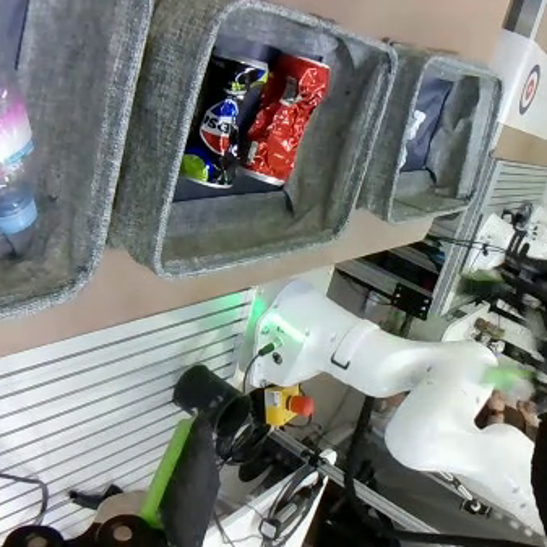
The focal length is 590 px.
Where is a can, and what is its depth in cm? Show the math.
Pixel: (211, 148)
Opposite edges: (201, 181), (241, 59)
Size in pixels = √((241 − 201)² + (181 − 59)²) = 128 px
Real size ≈ 10.7 cm
Distance from the camera = focal length × real size ÷ size in pixels = 590 × 10.7 ÷ 128 = 49.3 cm
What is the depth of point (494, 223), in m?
1.988
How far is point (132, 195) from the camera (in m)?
0.422
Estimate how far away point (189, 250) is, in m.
0.512
